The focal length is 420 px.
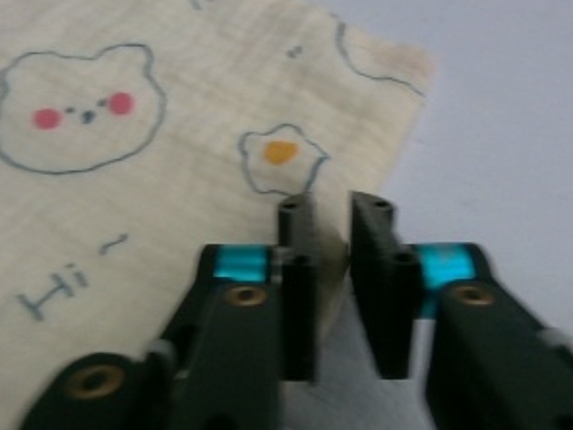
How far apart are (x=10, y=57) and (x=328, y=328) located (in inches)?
5.38

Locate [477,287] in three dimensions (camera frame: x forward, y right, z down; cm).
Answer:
(6.9, 3.1, 1.2)

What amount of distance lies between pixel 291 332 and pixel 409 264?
24 mm

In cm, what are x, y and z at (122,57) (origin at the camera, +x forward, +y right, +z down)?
(14.5, -5.6, -5.4)

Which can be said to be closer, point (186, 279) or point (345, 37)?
point (186, 279)

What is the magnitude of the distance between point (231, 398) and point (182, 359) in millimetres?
18

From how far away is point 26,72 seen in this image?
0.138m

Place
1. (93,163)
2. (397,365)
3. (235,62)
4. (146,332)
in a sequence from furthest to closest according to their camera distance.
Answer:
(235,62) > (93,163) > (146,332) > (397,365)

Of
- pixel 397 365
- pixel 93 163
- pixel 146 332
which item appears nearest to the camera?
pixel 397 365

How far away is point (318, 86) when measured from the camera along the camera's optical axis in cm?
14.4

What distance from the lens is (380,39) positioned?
0.517 ft

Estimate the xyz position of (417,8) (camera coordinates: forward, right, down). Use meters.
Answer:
(0.169, 0.053, -0.083)

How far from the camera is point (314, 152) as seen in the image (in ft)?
0.427

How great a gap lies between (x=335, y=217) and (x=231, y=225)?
3.0 centimetres

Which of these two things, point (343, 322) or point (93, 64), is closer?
point (343, 322)

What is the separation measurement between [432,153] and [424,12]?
0.071 m

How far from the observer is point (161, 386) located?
2.27 inches

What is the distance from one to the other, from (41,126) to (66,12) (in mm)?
55

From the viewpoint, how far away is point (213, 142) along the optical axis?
0.424ft

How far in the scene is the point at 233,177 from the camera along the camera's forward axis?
0.124m

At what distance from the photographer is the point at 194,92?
0.139 m

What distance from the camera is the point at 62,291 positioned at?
104 millimetres
